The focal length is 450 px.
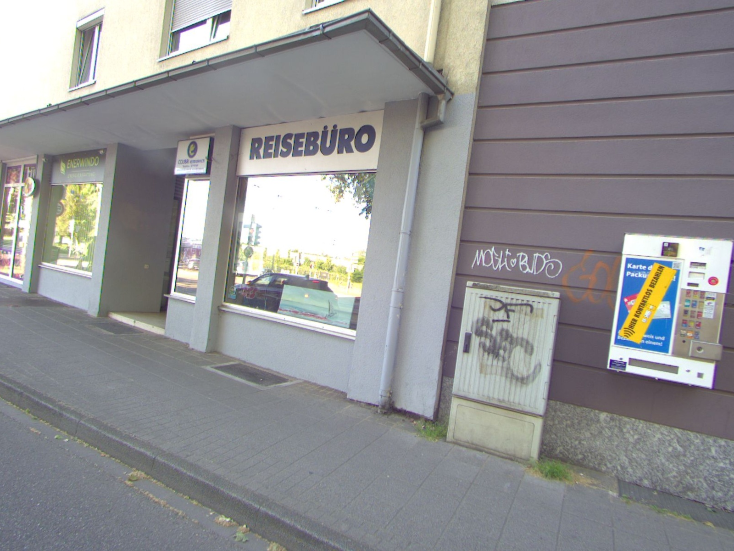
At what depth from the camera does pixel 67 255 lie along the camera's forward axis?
11.0 meters

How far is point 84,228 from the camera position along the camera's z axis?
1049cm

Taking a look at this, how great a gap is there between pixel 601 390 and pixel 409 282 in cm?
191

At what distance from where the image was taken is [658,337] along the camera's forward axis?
11.2 feet

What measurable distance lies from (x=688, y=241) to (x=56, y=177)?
11.8 m

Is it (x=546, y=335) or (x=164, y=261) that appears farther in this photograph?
(x=164, y=261)

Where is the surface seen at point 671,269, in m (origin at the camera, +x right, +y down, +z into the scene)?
(2.26, -0.04, 3.43)

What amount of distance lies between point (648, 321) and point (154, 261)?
339 inches

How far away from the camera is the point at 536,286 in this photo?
4092mm

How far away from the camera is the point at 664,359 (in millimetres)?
3381

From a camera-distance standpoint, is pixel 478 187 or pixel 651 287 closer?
pixel 651 287

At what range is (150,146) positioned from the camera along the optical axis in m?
8.26

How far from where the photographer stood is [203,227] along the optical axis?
22.8 ft

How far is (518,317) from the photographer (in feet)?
12.5

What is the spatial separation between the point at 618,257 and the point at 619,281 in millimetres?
194

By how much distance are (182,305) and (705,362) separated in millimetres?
6513

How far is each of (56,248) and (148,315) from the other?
12.8 ft

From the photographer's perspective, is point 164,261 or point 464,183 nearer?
point 464,183

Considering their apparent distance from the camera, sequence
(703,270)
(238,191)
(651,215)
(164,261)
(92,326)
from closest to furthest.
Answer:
(703,270), (651,215), (238,191), (92,326), (164,261)

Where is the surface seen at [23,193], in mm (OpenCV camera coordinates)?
(-8890, -2036, 11502)

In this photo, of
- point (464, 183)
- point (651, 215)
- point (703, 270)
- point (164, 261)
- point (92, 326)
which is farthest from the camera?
point (164, 261)

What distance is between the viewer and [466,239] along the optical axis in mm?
4358

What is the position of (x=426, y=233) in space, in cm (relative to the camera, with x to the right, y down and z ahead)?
(59, -39, 451)
